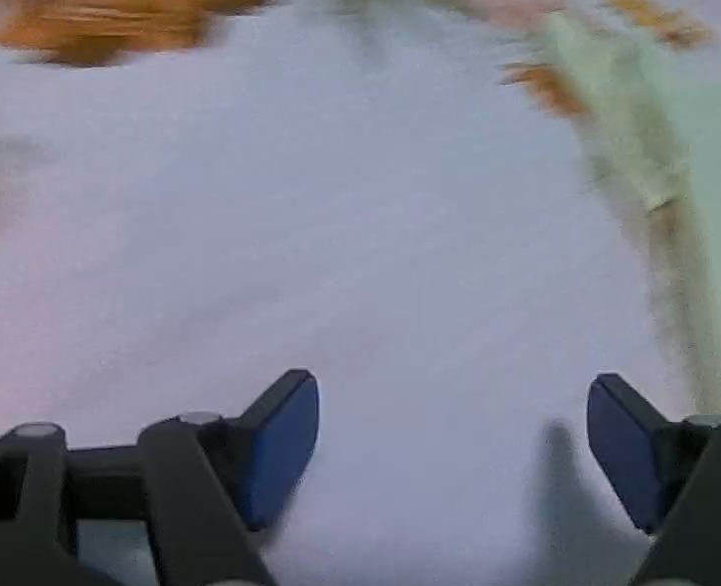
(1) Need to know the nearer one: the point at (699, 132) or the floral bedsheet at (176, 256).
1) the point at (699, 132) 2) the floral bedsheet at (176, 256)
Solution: 2
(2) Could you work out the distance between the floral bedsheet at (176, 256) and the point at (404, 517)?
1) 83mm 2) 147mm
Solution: 1
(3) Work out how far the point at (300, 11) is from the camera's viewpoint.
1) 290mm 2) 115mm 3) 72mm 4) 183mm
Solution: 1
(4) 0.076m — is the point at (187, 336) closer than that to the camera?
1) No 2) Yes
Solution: 1
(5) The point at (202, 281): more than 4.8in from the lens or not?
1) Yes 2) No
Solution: 1
